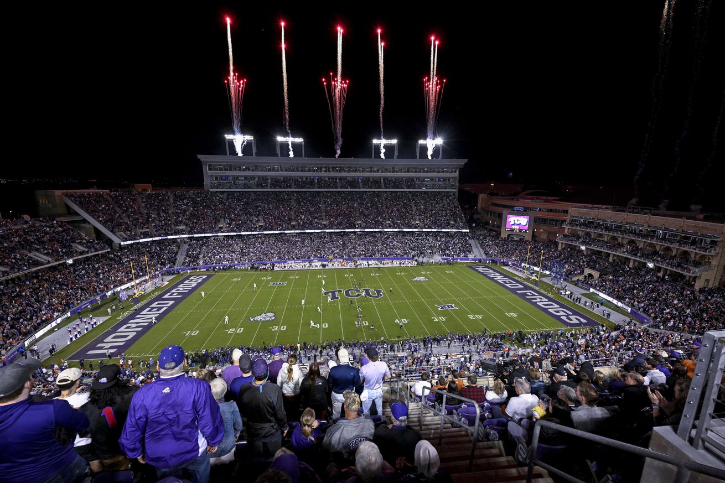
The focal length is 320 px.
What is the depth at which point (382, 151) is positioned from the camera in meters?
72.1

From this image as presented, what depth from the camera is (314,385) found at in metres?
6.22

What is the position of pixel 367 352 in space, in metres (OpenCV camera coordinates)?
(0.12, 2.45, 7.16)

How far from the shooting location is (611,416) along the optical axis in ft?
15.4

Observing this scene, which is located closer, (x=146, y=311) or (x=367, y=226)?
(x=146, y=311)

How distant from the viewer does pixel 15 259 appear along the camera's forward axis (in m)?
31.9

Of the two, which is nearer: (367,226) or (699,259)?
(699,259)

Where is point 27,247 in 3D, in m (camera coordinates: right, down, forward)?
(-35.78, 0.59, 34.53)

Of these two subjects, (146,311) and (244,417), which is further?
(146,311)

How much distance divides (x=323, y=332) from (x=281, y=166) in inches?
1867

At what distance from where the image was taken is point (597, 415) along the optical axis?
15.0 feet

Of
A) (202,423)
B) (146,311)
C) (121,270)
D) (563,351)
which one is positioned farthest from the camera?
(121,270)

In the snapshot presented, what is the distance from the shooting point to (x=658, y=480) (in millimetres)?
2836

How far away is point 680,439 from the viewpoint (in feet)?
9.52

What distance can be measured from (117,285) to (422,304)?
34764mm

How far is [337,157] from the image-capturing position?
69.3 metres

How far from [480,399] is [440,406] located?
1.07m

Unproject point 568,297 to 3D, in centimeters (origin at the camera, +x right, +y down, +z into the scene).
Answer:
(2292, 628, 3591)

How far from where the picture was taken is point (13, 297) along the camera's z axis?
28.8 meters

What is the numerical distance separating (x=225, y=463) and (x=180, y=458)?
1.37 metres

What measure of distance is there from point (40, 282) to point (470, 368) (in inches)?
1626

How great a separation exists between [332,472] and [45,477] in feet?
9.27

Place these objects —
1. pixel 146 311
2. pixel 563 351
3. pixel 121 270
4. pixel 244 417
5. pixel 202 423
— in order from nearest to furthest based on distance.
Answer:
1. pixel 202 423
2. pixel 244 417
3. pixel 563 351
4. pixel 146 311
5. pixel 121 270
